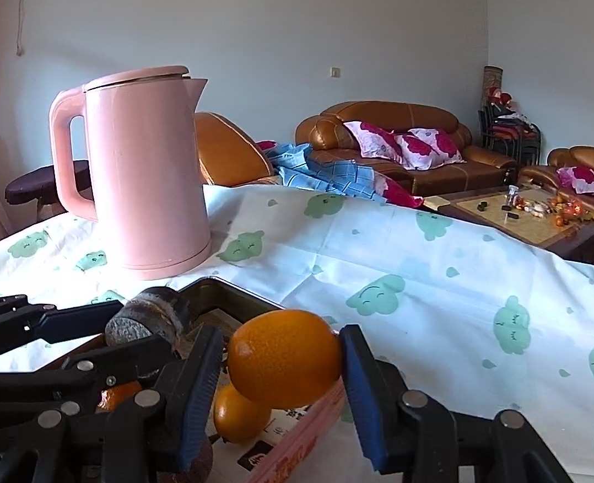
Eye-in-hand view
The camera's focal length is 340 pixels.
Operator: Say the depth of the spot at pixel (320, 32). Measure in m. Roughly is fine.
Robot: approximately 2.47 m
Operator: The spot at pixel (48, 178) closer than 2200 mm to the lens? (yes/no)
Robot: yes
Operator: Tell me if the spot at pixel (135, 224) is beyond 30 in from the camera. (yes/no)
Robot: no
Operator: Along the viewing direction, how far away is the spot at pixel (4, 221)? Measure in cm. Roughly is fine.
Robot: approximately 164 cm
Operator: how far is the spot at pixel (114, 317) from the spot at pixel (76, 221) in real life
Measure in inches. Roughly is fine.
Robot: approximately 15 in
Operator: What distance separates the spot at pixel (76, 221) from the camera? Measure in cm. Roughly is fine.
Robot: approximately 44 cm
